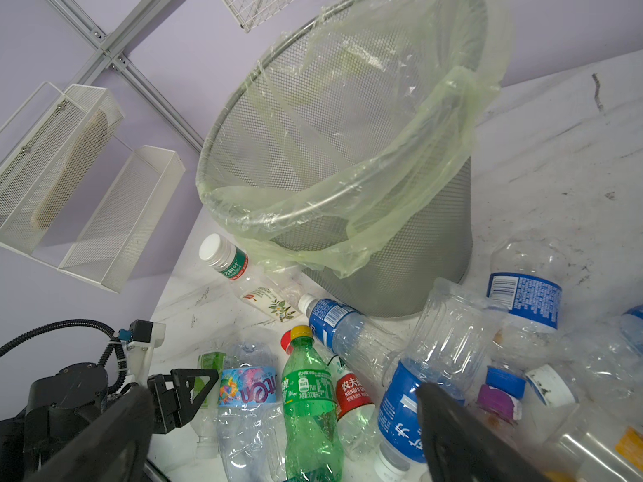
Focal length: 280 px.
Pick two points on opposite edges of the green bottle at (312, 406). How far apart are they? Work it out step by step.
True size: about 5.9 cm
Opposite edges: (283, 408), (335, 406)
Size in pixels = sqrt((335 - 283)^2 + (408 - 406)^2) = 52 px
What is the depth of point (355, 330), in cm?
35.0
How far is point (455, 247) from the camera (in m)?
0.305
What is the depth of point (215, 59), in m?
0.629
